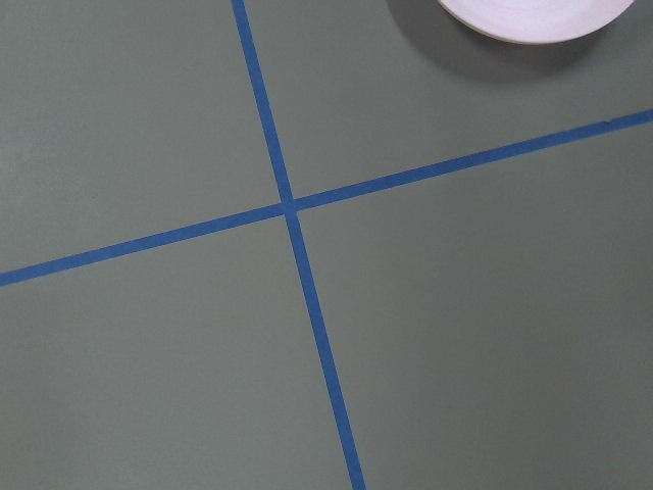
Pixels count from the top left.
* **measured depth of the spot at (219,427):** 0.373 m
* **the spot at (362,43) z-depth:** 0.391 m
* **distance between the spot at (629,188) and the spot at (123,296):** 0.416 m
* **the spot at (519,139) depth value:** 0.384 m
